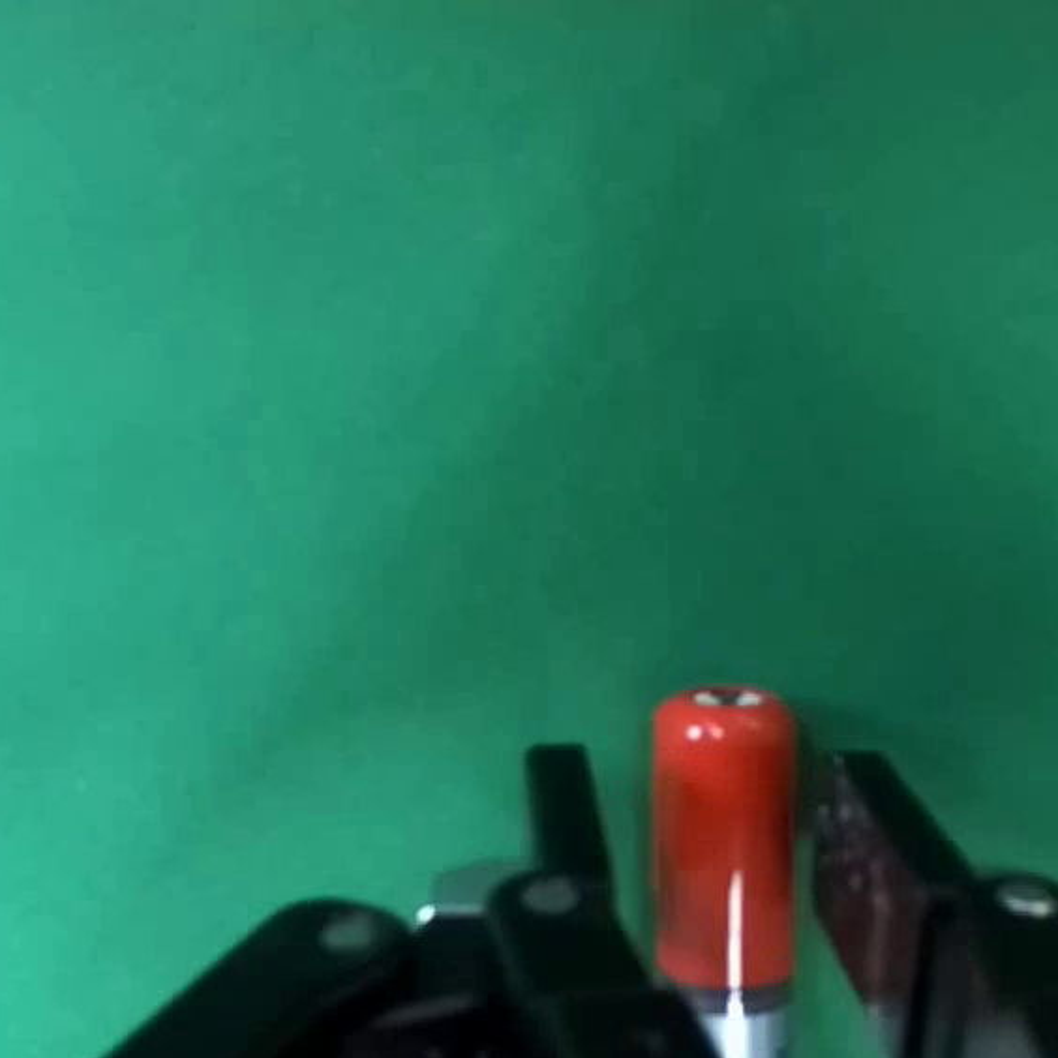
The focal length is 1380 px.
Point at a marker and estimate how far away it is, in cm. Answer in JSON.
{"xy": [725, 846], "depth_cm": 17.0}
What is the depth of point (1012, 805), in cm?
18.3
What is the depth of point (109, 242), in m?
0.17
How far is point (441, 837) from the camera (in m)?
0.19
